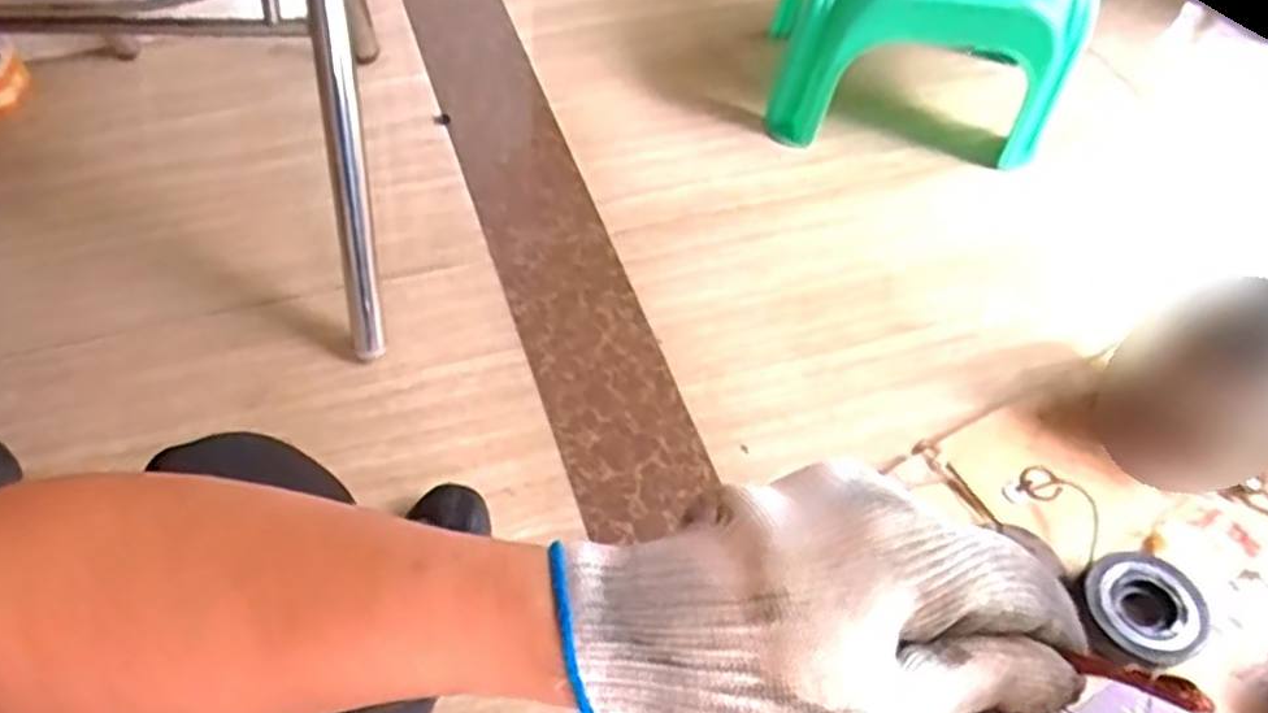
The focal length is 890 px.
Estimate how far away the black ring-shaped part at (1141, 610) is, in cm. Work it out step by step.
Endpoints: (1081, 610), (1208, 610)
Actual span: about 11.4 cm
Span in the image = 1208 - 1081 = 127 px
Distance from the camera = focal length * actual span / span in the image = 890 * 11.4 / 127 = 79.9 cm
